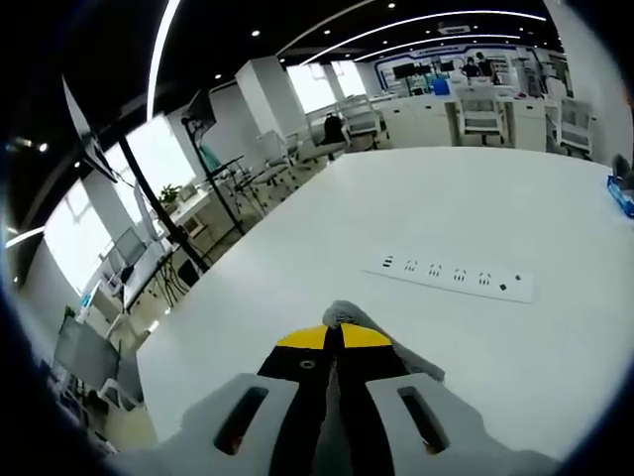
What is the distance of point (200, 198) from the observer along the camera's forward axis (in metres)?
1.823

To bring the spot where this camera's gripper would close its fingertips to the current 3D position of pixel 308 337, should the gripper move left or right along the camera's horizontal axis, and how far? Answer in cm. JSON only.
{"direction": "left", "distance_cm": 2.1}

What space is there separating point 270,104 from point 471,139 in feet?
11.638

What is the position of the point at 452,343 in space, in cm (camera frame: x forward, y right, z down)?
(19.9, 15.4, 14.1)

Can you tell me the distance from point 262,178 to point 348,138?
4.395 ft

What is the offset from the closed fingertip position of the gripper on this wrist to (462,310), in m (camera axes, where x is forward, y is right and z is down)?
(0.100, 0.170, 0.054)

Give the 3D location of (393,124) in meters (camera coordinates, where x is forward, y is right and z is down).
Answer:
(2.262, 0.804, -1.309)

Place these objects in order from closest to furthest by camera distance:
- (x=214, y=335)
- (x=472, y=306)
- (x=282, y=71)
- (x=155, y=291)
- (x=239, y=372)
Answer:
(x=472, y=306) → (x=239, y=372) → (x=214, y=335) → (x=155, y=291) → (x=282, y=71)

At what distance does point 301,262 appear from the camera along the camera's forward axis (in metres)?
0.443

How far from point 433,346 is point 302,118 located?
469.1cm

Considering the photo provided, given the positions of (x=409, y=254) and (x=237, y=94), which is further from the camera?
(x=237, y=94)

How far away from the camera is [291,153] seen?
3498 millimetres

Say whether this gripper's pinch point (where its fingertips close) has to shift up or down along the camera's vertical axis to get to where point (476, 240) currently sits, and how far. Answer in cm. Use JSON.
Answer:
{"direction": "up", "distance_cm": 3.8}

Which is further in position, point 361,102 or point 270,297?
point 361,102

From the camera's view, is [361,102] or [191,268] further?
[361,102]

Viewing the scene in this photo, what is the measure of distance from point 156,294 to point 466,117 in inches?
189.21

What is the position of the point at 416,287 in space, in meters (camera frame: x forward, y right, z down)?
(0.291, 0.134, 0.086)

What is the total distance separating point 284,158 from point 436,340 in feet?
10.464

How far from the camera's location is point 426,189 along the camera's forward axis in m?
0.489

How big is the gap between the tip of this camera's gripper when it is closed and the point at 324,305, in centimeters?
21.3

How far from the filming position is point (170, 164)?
3309 millimetres

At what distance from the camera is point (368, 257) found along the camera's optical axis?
383mm

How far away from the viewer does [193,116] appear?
130.8 cm

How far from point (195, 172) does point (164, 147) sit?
0.962 metres

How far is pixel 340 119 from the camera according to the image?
7.825ft

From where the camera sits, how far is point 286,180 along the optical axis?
3533 mm

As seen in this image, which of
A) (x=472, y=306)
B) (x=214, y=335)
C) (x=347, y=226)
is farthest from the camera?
(x=347, y=226)
